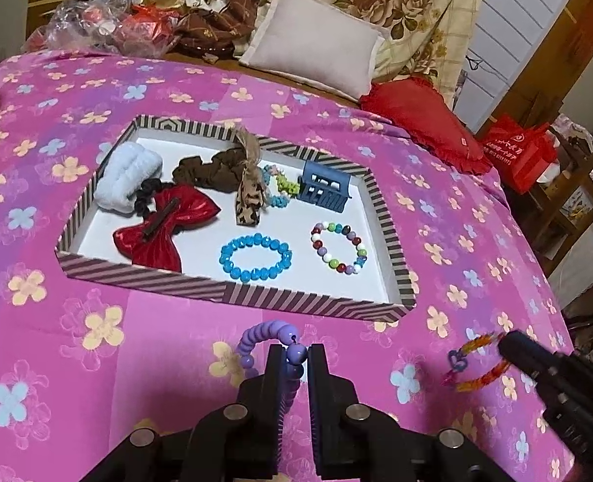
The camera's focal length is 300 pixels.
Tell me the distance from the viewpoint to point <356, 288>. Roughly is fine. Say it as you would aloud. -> thirty-one centimetres
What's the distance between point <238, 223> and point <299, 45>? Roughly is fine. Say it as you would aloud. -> seventy-two centimetres
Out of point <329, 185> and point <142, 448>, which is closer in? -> point <142, 448>
